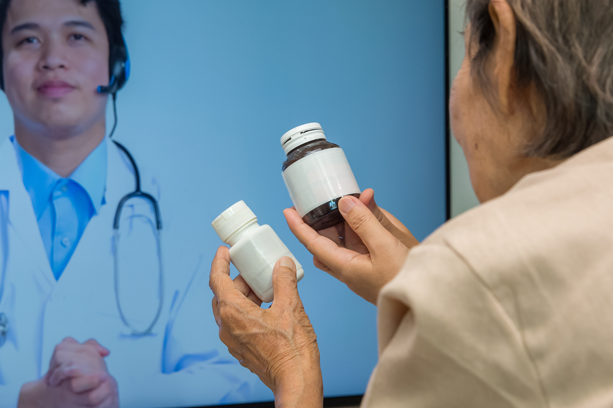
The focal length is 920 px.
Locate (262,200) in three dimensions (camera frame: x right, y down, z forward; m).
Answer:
(-0.09, -0.01, 1.85)

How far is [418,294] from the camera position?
58cm

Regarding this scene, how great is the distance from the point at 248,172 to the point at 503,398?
4.26 feet

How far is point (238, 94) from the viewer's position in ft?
6.01

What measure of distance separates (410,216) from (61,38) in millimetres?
818

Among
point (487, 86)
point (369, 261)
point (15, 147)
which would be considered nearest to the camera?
point (487, 86)

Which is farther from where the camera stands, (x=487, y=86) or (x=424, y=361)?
(x=487, y=86)

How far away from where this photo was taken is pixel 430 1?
200cm

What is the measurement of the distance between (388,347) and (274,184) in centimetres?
126

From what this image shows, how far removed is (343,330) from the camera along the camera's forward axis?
6.30 ft

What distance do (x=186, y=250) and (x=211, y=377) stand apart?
0.85ft

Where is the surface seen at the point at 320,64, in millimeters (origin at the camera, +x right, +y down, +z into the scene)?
(28, -289, 1901)

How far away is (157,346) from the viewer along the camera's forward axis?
1763 mm

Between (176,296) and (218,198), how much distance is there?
212mm

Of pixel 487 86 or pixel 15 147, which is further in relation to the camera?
pixel 15 147

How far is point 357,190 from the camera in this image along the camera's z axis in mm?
1056

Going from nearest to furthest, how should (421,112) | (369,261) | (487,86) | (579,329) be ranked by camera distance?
(579,329), (487,86), (369,261), (421,112)

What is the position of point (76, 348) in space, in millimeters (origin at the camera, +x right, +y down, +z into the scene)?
(-435, 273, 1711)

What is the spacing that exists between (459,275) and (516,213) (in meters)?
0.06

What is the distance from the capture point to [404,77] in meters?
1.98

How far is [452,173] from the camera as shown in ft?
7.20

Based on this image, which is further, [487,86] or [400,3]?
[400,3]

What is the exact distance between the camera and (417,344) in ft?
1.91
